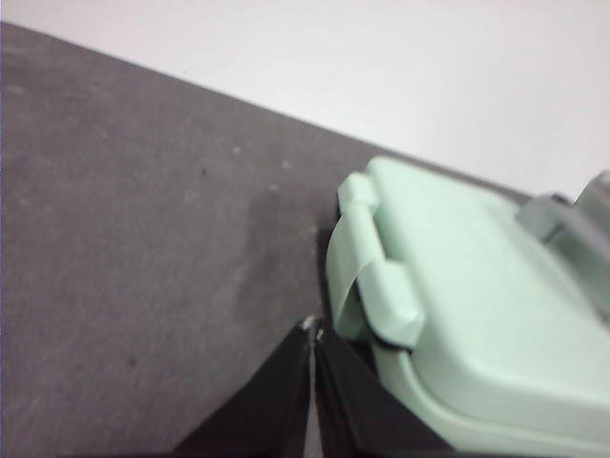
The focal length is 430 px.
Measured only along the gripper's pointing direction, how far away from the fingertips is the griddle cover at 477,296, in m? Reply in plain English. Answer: 0.120 metres more.
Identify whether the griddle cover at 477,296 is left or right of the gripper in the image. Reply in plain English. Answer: Should be right.
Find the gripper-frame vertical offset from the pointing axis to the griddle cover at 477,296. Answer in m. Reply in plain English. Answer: Move 0.055 metres down.
